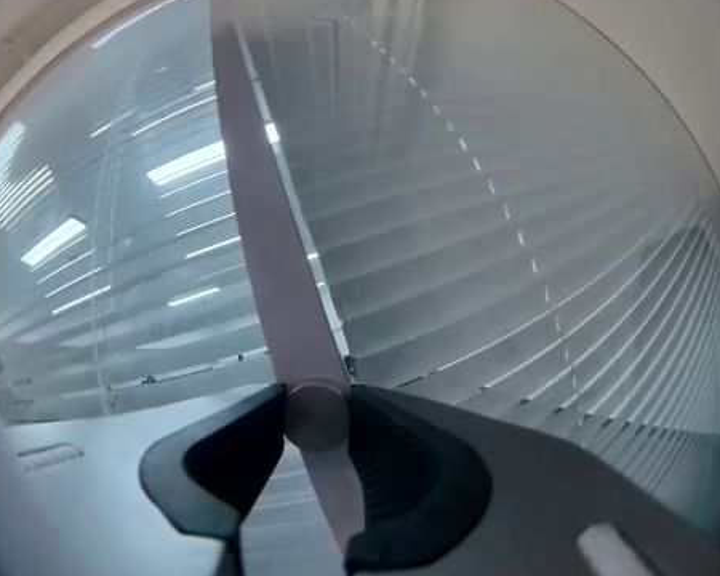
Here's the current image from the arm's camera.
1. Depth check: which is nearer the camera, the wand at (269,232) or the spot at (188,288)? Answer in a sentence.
Of the wand at (269,232) and the spot at (188,288), the lower depth value goes to the wand at (269,232).
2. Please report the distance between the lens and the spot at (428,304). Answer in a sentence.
The range from the camera to the spot at (428,304) is 15.6 cm.
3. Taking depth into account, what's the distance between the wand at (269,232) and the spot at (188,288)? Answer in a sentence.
The distance of the wand at (269,232) from the spot at (188,288) is about 9.1 cm.
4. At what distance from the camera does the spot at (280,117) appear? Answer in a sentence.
The range from the camera to the spot at (280,117) is 18.1 cm.
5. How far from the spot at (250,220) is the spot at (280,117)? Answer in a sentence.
Taking depth into account, the spot at (280,117) and the spot at (250,220) are 14.0 cm apart.
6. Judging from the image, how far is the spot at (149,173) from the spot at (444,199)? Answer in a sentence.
The spot at (149,173) and the spot at (444,199) sit about 26.8 cm from each other.
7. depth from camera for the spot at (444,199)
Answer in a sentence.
The picture puts the spot at (444,199) at a depth of 17.6 cm.
